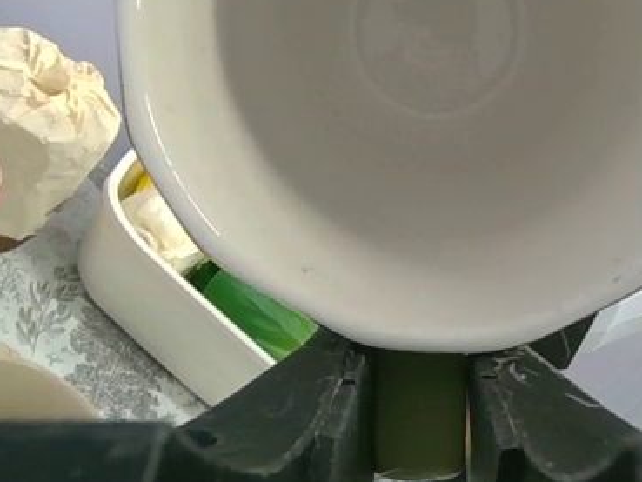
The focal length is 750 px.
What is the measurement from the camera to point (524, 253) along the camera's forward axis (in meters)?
0.112

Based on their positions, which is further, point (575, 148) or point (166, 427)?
point (575, 148)

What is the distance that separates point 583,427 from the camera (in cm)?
7.6

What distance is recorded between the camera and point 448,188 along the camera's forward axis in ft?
0.402

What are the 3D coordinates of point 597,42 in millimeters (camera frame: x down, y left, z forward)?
(-32, -45, 115)

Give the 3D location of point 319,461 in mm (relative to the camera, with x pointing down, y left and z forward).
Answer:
(20, 0, 68)

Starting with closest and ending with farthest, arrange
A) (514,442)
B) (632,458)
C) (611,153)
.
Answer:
(632,458) < (514,442) < (611,153)

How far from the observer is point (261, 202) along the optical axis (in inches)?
4.49

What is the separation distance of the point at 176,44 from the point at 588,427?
0.247 ft

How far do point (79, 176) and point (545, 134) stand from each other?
489mm

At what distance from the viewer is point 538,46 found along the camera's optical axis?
122 mm

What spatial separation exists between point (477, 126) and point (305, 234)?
0.036 metres

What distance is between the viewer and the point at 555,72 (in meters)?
0.120

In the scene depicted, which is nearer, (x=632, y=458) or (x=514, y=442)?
(x=632, y=458)

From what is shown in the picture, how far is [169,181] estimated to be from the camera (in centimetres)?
10.7

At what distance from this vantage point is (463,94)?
0.127 m

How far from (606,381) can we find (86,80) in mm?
431

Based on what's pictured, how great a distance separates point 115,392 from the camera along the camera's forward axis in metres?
0.564

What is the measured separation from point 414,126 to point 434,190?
0.013 m

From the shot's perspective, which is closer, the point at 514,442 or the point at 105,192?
the point at 514,442

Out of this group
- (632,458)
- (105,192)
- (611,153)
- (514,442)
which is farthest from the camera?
(105,192)

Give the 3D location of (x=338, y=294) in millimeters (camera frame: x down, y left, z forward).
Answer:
(8, -3, 109)

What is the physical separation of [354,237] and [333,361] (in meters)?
0.022
